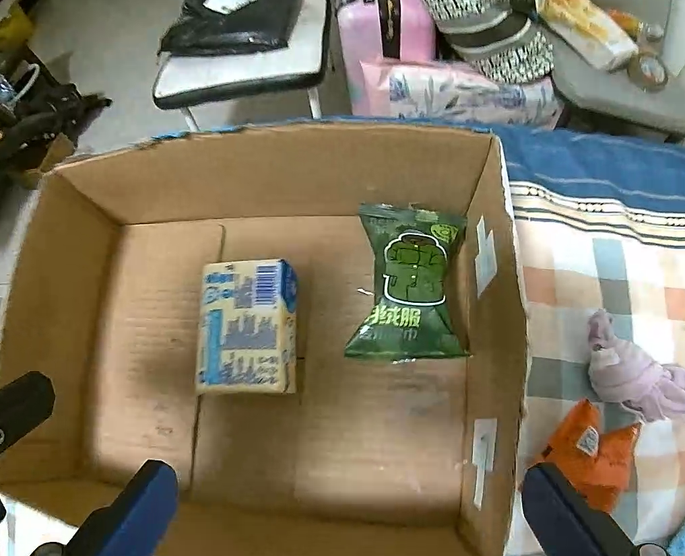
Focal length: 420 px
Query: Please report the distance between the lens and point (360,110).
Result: 109.1 cm
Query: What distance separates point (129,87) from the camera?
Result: 159.7 cm
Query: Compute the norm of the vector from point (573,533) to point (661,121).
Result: 109.6 cm
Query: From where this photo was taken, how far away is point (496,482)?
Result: 19.0 cm
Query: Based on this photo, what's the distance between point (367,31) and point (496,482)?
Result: 98.9 cm
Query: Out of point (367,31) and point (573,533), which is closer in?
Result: point (573,533)
